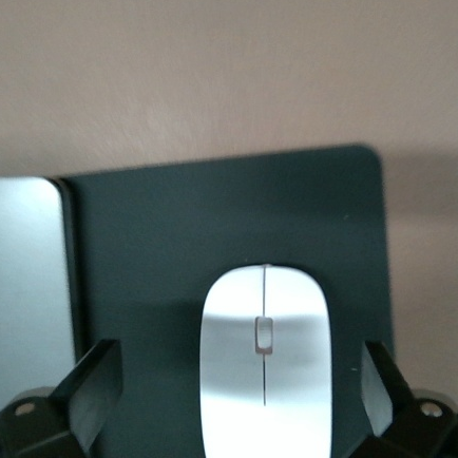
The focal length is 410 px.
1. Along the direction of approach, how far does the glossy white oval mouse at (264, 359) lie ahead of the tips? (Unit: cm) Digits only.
1.7
